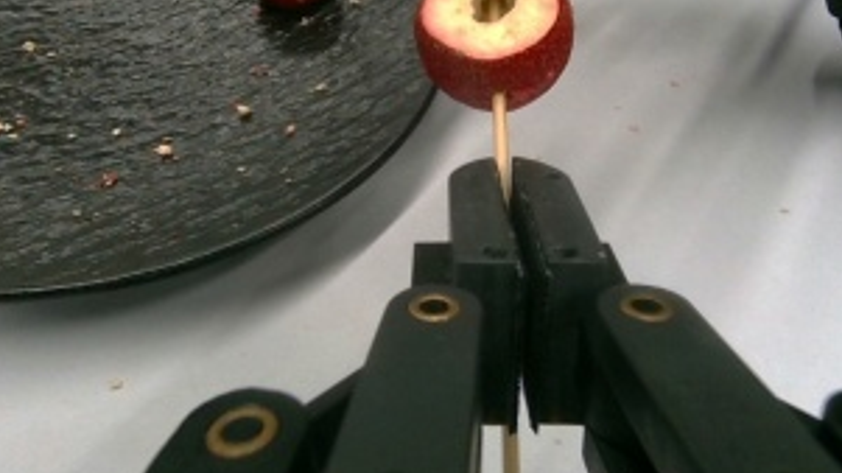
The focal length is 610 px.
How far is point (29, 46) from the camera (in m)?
0.199
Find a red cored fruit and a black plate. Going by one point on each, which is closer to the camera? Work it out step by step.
Red cored fruit: pixel (493, 29), depth ~ 9.6 cm
Black plate: pixel (65, 37), depth ~ 20.4 cm
Comparison: 9.6 < 20.4
Closer: red cored fruit
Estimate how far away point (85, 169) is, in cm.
16.7
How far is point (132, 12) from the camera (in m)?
0.216
